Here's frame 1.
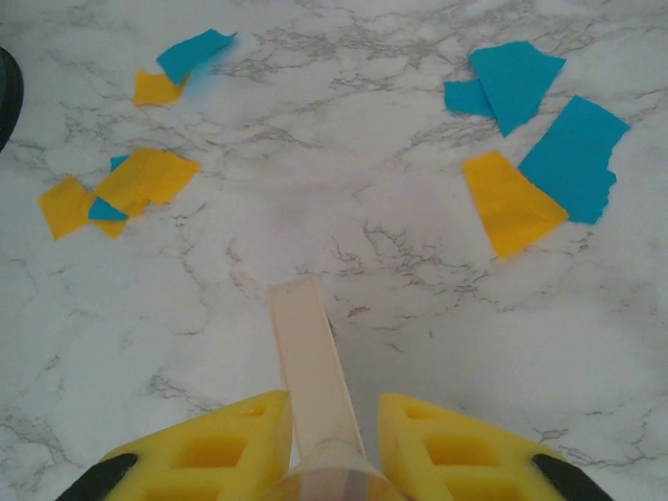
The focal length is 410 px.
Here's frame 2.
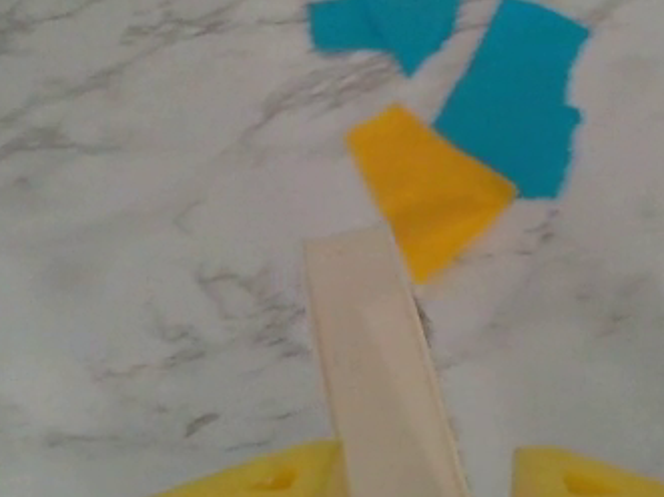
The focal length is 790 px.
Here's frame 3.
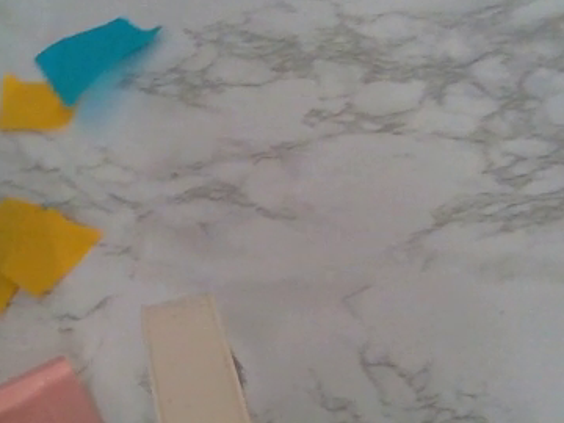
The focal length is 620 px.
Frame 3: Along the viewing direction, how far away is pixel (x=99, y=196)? 33.2 cm
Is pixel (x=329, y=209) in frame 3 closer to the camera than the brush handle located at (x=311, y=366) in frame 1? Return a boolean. False
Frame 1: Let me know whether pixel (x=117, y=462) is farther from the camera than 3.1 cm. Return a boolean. True
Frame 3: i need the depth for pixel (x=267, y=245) 30.8 cm
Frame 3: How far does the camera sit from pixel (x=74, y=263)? 31.2 cm
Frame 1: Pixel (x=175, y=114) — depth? 36.1 cm
